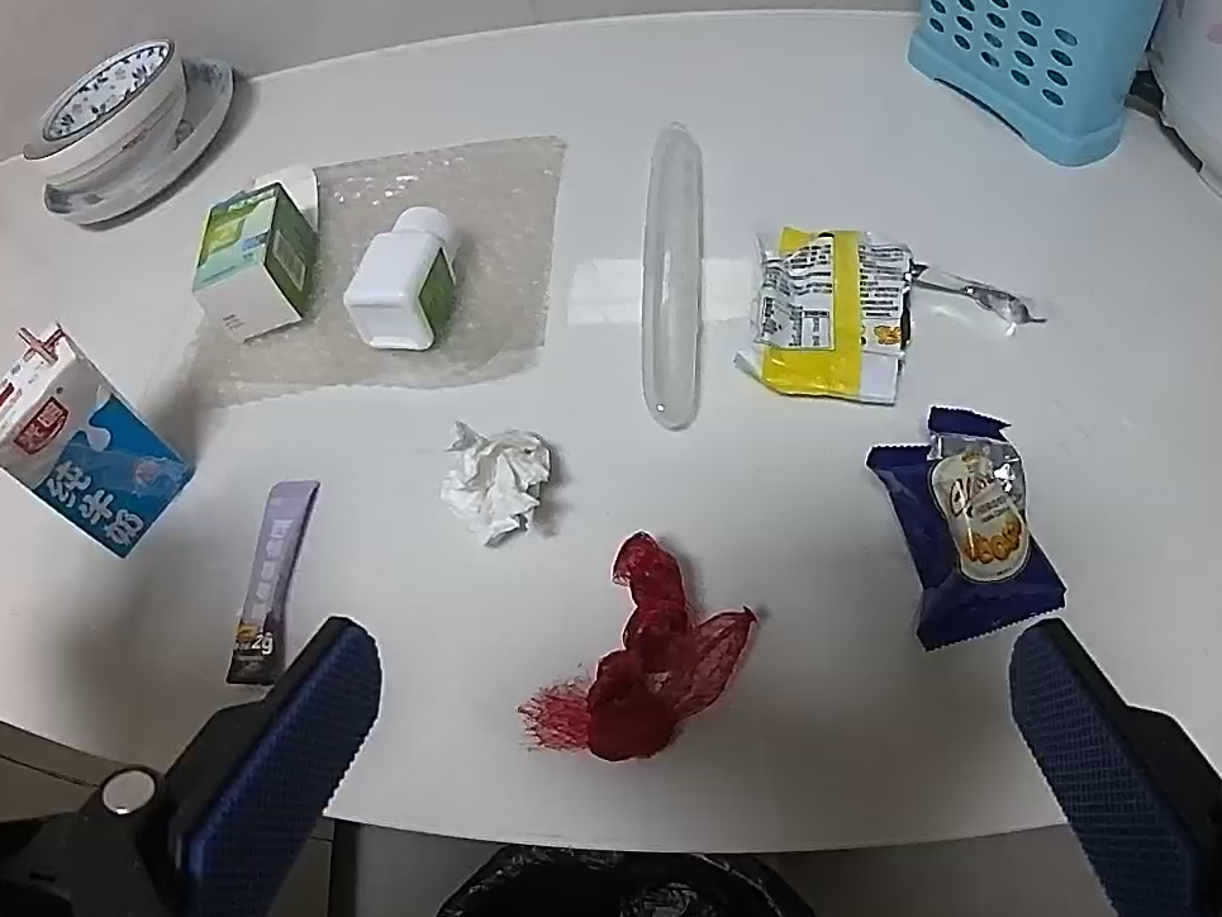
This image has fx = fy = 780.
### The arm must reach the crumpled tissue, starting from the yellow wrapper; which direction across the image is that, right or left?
left

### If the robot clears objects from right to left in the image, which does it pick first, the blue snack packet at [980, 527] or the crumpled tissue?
the blue snack packet

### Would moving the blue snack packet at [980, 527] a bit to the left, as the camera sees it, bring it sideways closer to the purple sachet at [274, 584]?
yes

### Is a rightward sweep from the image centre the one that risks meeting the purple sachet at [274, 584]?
no

